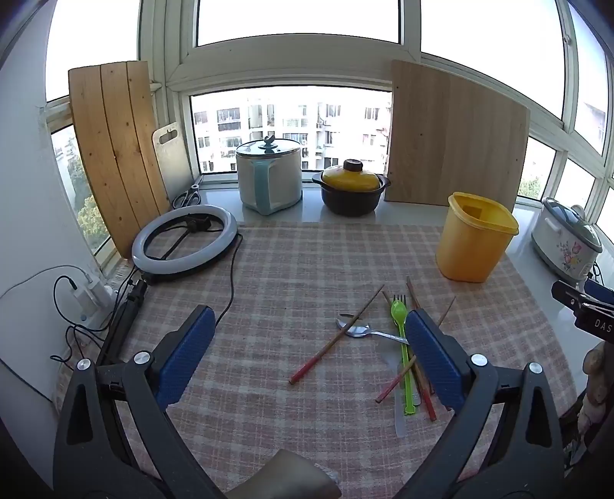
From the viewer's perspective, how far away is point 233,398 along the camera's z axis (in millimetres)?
235

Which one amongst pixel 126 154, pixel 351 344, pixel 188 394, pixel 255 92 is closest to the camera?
pixel 188 394

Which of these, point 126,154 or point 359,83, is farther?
point 359,83

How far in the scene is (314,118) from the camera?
25.67 inches

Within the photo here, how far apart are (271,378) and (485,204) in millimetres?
498

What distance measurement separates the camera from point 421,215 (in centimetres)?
59.2

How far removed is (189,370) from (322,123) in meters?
0.723

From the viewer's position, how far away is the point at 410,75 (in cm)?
46.5

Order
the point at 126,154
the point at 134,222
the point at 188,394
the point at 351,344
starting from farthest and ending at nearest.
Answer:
the point at 134,222, the point at 126,154, the point at 351,344, the point at 188,394

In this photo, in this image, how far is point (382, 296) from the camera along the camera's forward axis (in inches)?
14.73

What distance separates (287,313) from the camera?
347mm

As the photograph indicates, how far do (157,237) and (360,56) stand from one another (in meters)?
0.696

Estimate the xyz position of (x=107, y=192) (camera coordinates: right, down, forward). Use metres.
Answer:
(-0.414, -0.102, 0.350)

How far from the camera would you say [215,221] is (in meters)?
0.540

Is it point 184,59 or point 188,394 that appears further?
point 184,59

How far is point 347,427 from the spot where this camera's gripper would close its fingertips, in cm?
20.1

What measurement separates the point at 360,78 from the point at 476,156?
0.421m

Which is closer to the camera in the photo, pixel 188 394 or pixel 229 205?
pixel 188 394

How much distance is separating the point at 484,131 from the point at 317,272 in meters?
0.664

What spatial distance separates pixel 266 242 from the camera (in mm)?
485

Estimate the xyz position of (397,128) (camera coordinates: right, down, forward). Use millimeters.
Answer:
(240, -303, 545)

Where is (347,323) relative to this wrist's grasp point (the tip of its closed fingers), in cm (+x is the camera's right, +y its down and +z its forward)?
(5.8, 8.3, 19.6)

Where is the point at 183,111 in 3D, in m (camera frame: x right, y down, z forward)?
(-0.381, -0.402, 0.573)

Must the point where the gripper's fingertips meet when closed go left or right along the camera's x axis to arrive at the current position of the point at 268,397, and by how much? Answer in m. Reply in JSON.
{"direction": "left", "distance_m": 0.047}

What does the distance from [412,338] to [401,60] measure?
66.7 cm

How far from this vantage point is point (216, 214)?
530mm

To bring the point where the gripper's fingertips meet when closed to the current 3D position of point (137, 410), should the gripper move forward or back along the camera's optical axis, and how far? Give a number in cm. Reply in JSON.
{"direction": "back", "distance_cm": 9.0}
